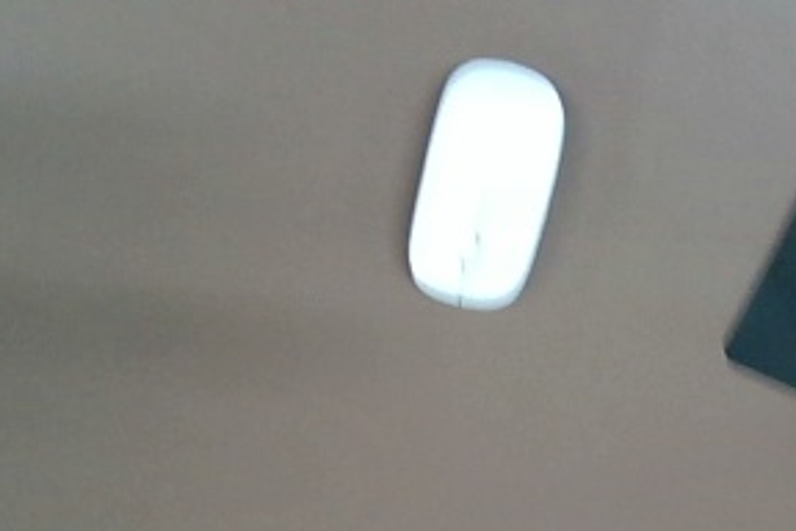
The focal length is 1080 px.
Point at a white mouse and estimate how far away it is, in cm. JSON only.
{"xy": [487, 178], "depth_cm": 49.3}
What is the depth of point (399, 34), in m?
0.492
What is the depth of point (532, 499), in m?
0.557
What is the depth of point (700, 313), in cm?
54.0
